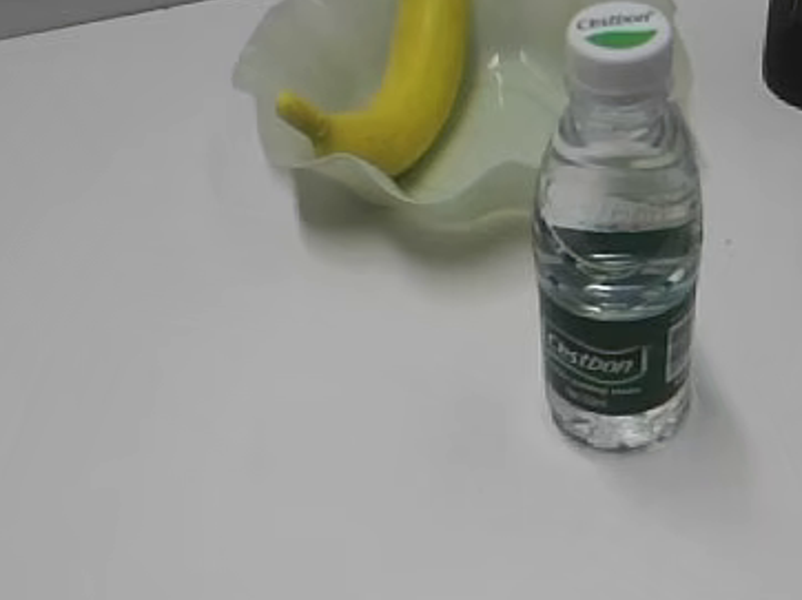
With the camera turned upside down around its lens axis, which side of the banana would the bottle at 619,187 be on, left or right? left
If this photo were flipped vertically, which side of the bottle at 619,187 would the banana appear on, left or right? left
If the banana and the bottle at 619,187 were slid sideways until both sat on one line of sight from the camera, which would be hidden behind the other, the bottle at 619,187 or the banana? the banana
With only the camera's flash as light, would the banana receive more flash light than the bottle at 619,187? no
